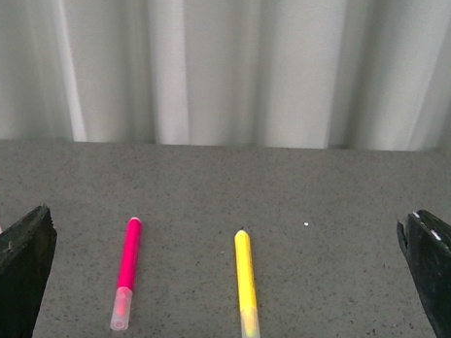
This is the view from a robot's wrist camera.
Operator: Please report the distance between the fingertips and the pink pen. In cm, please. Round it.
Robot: roughly 33 centimetres
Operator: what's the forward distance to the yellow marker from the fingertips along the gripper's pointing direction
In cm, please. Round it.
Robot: roughly 19 centimetres
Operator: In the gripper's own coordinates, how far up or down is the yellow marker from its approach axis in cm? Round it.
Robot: down 26 centimetres
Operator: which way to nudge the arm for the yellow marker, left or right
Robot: right
